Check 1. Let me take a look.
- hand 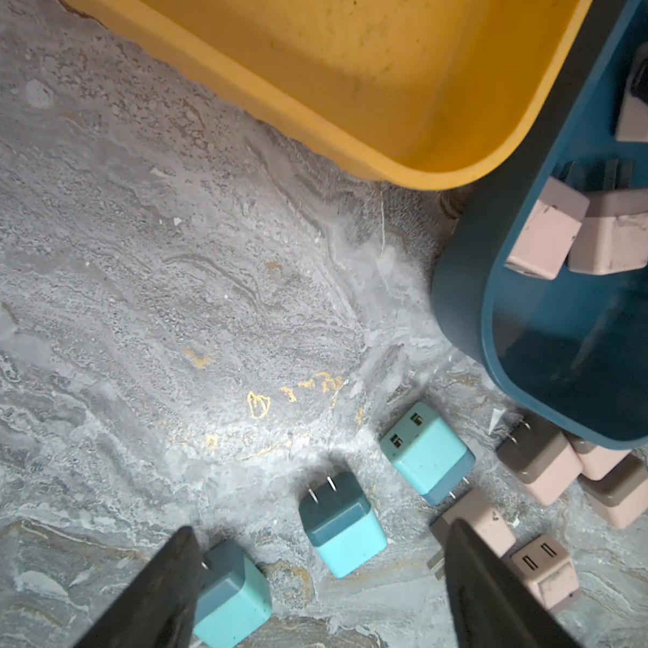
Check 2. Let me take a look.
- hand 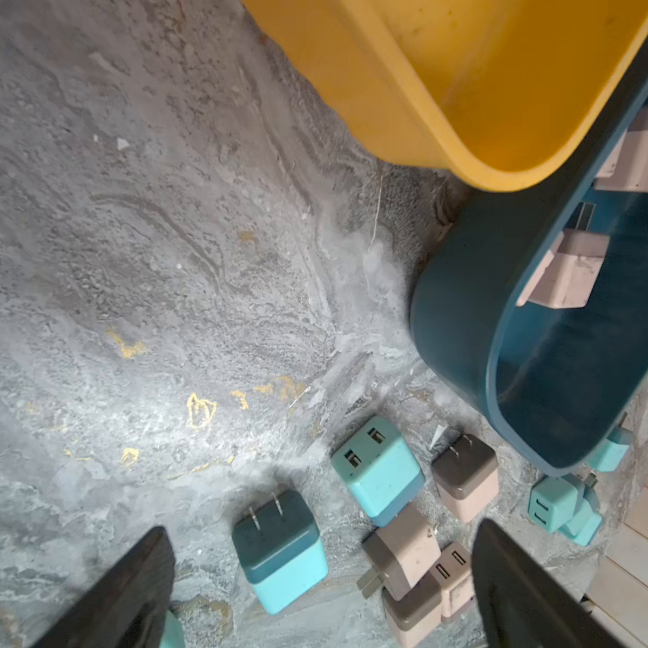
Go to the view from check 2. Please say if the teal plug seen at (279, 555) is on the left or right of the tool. The teal plug seen at (279, 555)? left.
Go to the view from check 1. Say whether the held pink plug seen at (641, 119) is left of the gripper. no
